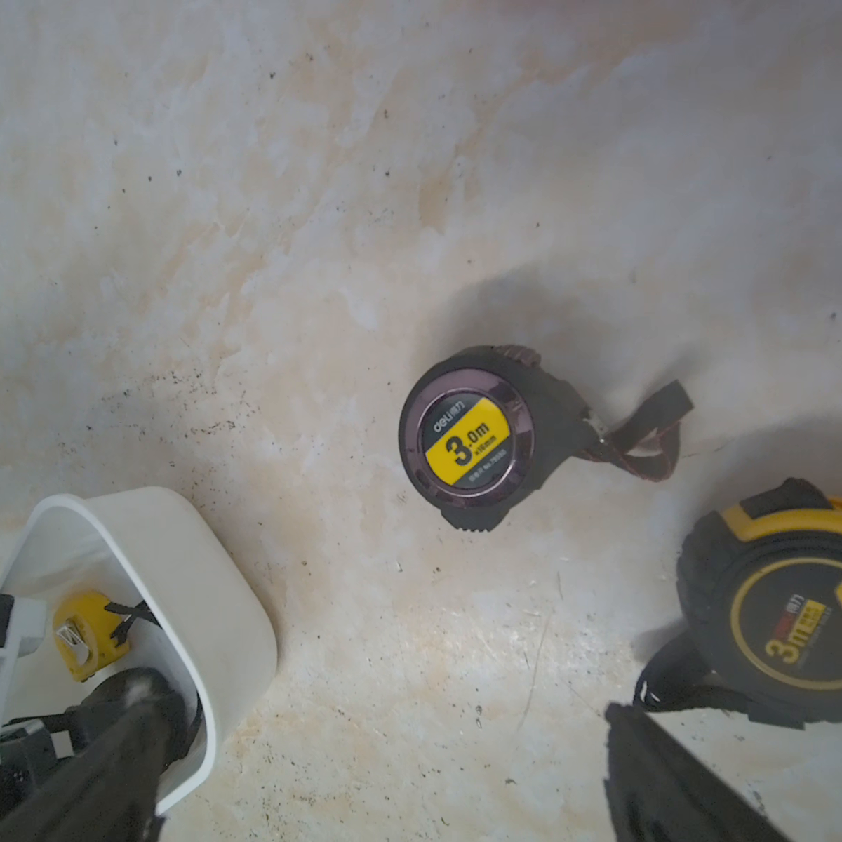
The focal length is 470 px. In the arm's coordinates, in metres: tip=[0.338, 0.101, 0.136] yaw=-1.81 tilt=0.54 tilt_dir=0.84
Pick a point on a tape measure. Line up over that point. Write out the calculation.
Tape measure: at (825, 589)
Going straight down, the gripper lands at: (525, 516)
Error right in the picture ≈ 0.089 m
Error up in the picture ≈ 0.006 m, ignoring height (the point only appears below the landing spot because of the viewpoint)
Picture right, in the arm's axes = (cos(yaw), sin(yaw)) = (cos(-1.81), sin(-1.81)) = (-0.237, -0.972)
Picture up, in the arm's axes = (-sin(yaw), cos(yaw)) = (0.972, -0.237)
Move = error right × picture right + error up × picture up = 0.089 × (-0.237, -0.972) + 0.006 × (0.972, -0.237) = (-0.015, -0.088) m
New position = tip + move = (0.338, 0.101) + (-0.015, -0.088) = (0.323, 0.013) m
Distance to move = √((-0.015)² + (-0.088)²) = 0.089 m
Lined up to begin with (within 0.02 m)? 0.089 ≥ 0.02, so no
